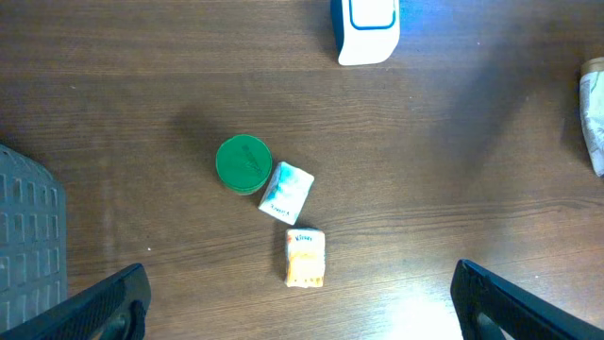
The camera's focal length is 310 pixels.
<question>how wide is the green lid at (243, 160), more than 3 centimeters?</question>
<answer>yes</answer>
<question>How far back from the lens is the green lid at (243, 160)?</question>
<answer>0.363 meters, roughly.</answer>
